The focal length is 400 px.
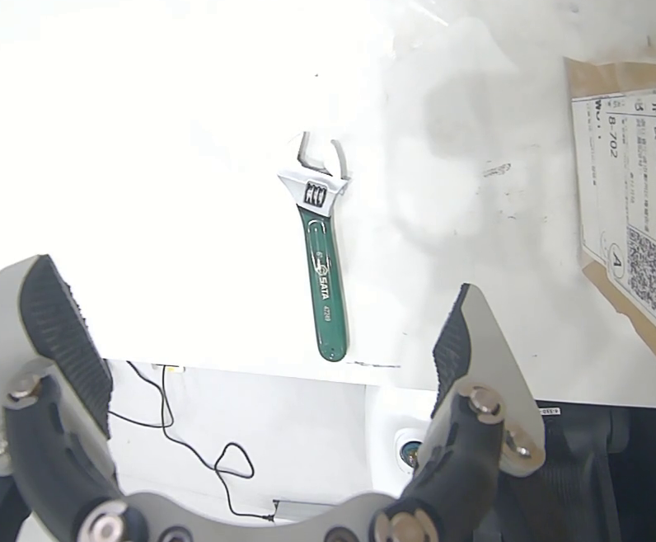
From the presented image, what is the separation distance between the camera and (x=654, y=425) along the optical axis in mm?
644

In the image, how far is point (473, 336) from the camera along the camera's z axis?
117 millimetres

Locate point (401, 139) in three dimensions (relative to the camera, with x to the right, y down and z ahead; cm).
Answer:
(4.0, -7.3, 22.6)

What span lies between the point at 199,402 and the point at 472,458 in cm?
122.7

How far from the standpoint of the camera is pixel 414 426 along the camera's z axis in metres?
0.622

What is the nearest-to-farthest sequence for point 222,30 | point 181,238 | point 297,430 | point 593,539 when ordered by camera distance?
point 222,30, point 181,238, point 593,539, point 297,430

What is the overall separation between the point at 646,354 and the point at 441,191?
0.154 meters

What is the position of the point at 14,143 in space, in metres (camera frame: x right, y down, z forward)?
(-0.242, -0.100, 0.266)

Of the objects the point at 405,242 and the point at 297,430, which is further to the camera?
the point at 297,430

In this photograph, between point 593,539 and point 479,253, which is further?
point 593,539

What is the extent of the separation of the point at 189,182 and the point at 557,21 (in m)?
0.218

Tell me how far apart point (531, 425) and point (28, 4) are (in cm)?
34.8

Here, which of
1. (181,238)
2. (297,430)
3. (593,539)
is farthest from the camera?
(297,430)

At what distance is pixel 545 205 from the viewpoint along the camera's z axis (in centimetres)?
22.7

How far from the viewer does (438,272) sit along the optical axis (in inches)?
9.94

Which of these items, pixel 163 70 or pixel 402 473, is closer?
pixel 163 70

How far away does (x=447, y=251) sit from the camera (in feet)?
0.809

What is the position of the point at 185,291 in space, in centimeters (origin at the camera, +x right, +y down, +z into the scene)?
(-11.0, 1.6, 29.2)

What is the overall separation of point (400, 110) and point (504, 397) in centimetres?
16.7

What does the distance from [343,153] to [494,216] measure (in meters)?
0.091

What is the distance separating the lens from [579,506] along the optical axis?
0.653 meters

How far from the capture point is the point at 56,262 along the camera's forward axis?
30.5 centimetres

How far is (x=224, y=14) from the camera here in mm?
212
